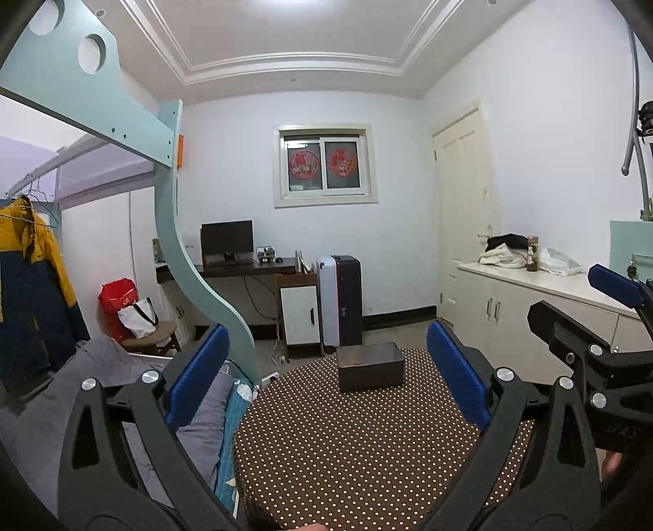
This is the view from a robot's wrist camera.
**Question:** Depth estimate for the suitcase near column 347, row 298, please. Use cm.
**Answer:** I'd estimate 195.8 cm.

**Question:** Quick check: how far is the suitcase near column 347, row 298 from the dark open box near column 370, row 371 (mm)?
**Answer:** Approximately 1491 mm.

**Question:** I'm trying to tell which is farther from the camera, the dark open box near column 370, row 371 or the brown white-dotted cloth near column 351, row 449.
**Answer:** The farther one is the dark open box.

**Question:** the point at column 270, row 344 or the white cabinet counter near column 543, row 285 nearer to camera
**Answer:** The white cabinet counter near column 543, row 285 is nearer.

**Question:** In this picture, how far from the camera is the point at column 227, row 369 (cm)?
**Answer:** Its depth is about 86.7 cm.

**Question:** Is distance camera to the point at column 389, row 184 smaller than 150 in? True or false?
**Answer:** True

